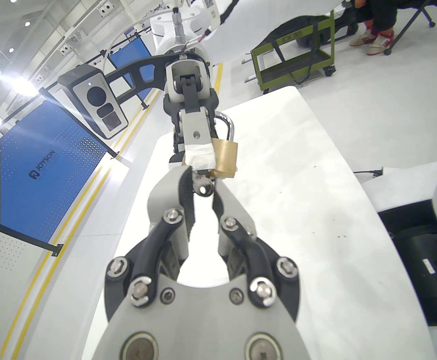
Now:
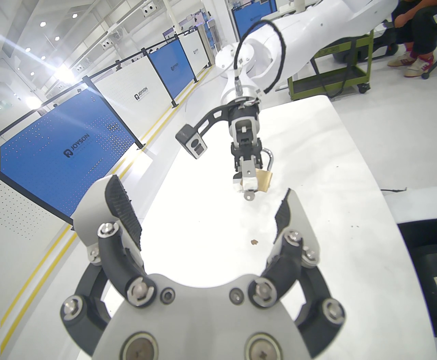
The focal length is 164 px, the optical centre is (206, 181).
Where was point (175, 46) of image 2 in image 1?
[137, 45]
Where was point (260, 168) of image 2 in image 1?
moved
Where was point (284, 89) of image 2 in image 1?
[252, 79]
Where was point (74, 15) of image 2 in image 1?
[27, 24]
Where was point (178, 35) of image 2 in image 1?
[139, 33]
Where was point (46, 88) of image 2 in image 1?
[6, 104]
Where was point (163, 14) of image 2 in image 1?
[122, 13]
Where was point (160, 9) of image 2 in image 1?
[118, 8]
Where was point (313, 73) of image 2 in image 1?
[279, 60]
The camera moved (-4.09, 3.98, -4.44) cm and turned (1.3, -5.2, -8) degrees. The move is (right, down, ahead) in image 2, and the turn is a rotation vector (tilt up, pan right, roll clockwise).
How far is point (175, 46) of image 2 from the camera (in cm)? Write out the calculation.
Same point in image 1: (137, 45)
Lens distortion: too large to triangulate
Depth by eye ≈ 349.1 cm
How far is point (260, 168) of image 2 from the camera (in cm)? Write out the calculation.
Same point in image 1: it moved, so can't triangulate
Depth by eye ≈ 26.3 cm
